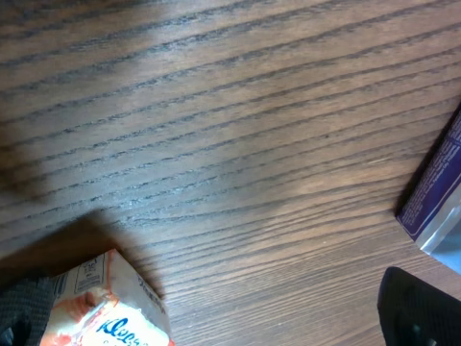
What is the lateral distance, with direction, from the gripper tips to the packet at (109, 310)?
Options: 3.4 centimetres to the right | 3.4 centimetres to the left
3.4 centimetres to the left
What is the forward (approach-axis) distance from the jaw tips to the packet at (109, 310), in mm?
6 millimetres.
